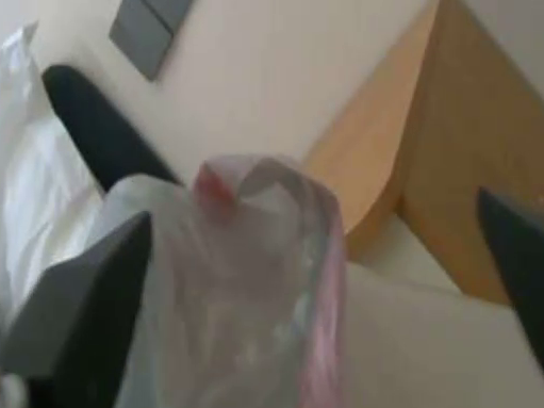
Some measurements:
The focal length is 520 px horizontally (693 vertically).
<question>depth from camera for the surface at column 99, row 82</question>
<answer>86.8 cm</answer>
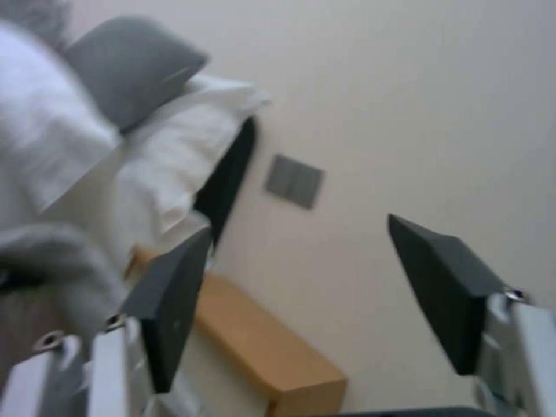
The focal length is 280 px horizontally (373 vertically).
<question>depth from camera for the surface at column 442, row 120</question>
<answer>64.8 cm</answer>
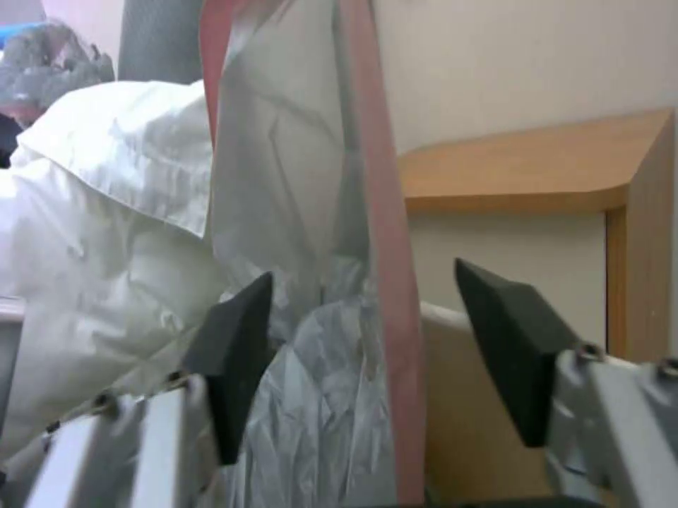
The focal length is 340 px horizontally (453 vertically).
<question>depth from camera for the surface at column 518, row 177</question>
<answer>34.3 cm</answer>
